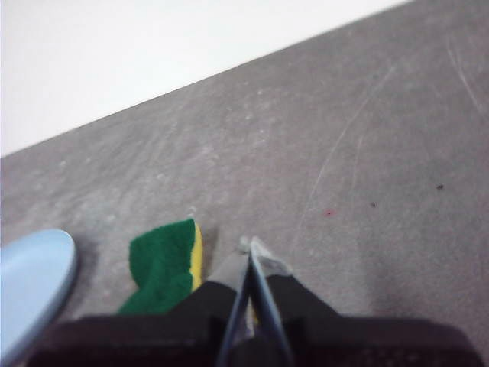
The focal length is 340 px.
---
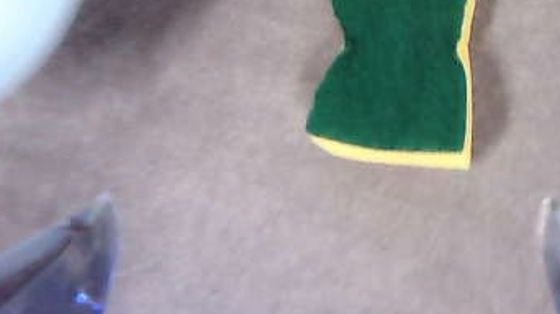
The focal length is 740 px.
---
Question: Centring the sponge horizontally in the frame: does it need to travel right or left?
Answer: Left.

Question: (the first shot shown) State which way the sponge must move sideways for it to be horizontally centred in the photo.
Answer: Right.

